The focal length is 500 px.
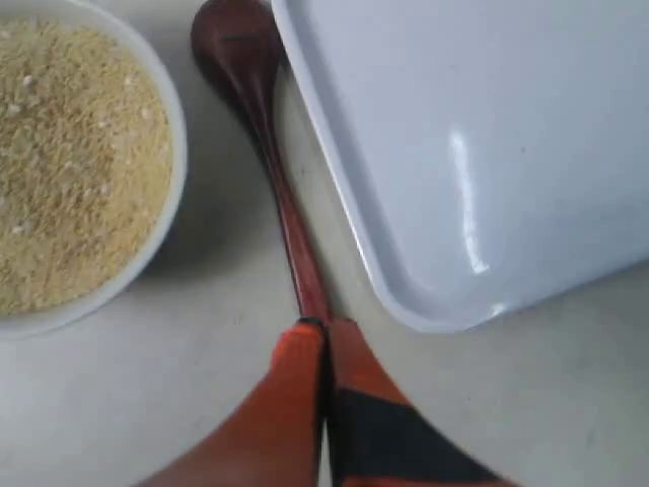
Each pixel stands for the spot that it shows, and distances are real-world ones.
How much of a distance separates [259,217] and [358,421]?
0.165 m

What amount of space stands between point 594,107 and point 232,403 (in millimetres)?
216

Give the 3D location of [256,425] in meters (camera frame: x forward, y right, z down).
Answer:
(0.073, -0.010, 0.030)

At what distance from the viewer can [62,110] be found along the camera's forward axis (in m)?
0.202

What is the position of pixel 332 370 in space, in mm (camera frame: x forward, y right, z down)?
(95, 2, 28)

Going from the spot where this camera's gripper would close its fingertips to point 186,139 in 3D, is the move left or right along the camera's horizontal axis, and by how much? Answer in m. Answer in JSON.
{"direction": "left", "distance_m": 0.052}

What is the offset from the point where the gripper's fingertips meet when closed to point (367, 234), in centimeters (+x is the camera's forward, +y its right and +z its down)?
(10.4, 1.9, -2.6)

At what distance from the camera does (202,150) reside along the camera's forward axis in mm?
237

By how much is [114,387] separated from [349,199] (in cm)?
13.5

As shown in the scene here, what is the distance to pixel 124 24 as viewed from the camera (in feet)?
0.614

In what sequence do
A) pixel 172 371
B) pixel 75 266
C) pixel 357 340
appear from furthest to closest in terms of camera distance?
1. pixel 172 371
2. pixel 75 266
3. pixel 357 340

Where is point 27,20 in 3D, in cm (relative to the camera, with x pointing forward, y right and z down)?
(19.3, -11.3, -7.7)

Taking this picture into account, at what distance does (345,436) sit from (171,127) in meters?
0.145

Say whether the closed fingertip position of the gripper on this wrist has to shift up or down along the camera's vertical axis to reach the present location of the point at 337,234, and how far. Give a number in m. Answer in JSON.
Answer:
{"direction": "up", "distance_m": 0.025}

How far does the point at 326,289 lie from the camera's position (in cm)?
22.9

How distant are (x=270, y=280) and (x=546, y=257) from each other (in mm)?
126

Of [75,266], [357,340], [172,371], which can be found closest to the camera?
[357,340]

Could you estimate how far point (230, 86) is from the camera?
232mm

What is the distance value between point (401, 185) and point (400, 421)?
6.57 inches

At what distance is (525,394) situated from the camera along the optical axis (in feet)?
0.744

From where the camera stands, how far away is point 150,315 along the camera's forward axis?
0.228 meters

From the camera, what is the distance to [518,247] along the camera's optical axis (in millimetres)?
229

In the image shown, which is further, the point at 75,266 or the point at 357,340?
the point at 75,266

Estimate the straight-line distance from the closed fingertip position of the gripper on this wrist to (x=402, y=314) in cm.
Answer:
10.3

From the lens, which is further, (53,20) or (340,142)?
(340,142)

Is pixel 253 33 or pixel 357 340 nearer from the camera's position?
pixel 357 340

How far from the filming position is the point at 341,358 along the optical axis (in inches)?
3.73
